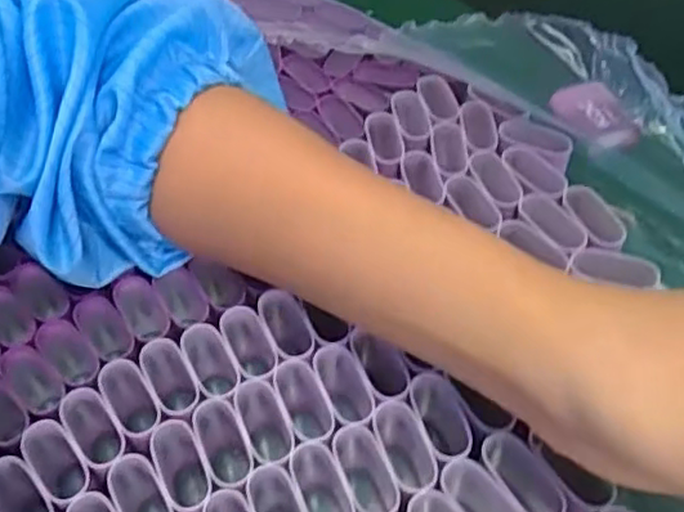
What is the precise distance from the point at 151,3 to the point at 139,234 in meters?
0.091

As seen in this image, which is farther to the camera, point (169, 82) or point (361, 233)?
point (169, 82)

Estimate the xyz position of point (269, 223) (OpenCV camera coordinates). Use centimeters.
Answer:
(-2.5, -1.1, 25.8)

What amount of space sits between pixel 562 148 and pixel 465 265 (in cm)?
15.0

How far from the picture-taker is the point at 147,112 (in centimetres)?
27.1

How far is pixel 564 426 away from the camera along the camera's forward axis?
204mm

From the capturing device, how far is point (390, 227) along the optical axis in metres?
0.234

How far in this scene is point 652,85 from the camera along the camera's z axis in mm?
316

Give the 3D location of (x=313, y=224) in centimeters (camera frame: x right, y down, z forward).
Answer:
(-0.9, -1.1, 25.0)

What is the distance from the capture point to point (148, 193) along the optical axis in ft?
0.912

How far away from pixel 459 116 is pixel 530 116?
0.033 meters

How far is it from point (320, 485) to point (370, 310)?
0.300 feet

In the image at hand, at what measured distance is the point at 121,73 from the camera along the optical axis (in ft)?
0.851

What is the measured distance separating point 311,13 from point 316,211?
215 mm

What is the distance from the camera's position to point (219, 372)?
31.5 cm

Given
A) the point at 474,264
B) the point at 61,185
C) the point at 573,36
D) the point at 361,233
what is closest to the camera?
the point at 474,264

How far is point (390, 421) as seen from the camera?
0.286 m

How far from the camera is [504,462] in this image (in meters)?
0.262

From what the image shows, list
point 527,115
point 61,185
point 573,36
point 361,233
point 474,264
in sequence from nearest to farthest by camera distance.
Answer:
1. point 474,264
2. point 361,233
3. point 61,185
4. point 573,36
5. point 527,115

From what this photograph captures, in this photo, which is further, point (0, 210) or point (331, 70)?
point (331, 70)

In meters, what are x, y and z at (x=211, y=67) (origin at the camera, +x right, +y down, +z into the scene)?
(-0.049, -0.071, 0.282)

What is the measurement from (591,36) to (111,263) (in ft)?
0.712
